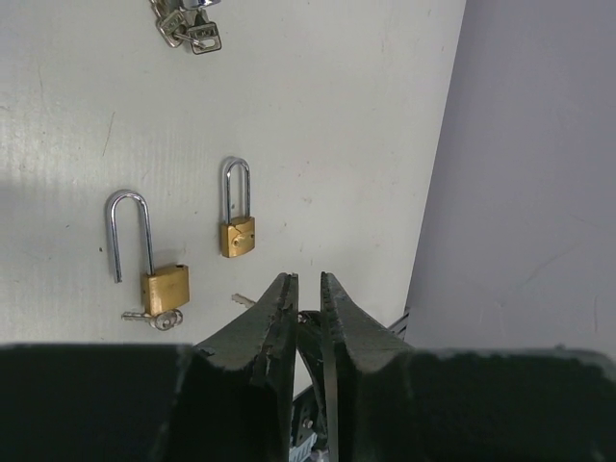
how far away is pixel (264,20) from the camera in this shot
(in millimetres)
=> The camera is 271 millimetres from pixel (264,20).
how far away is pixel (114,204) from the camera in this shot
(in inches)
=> Its depth is about 8.2 inches.
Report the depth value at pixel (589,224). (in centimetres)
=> Looks like 61.1 centimetres.
